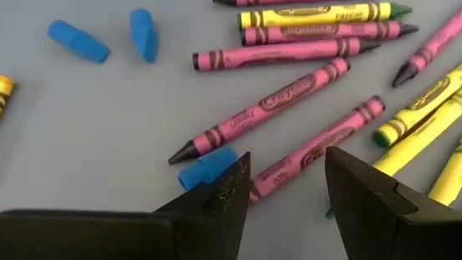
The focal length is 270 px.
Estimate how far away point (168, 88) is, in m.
0.12
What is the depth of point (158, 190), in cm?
11.0
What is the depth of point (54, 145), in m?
0.11
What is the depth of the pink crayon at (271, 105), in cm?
12.2
